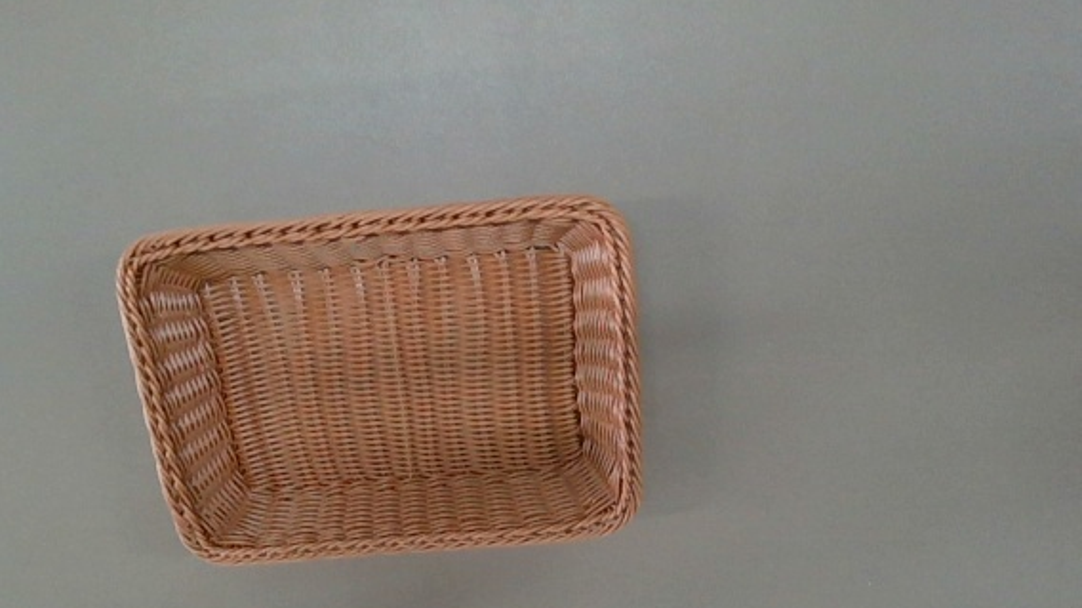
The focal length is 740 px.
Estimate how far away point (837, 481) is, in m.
0.588
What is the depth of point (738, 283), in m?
0.546
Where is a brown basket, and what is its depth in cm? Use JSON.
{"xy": [368, 382], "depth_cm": 56.6}
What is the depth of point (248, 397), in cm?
57.1
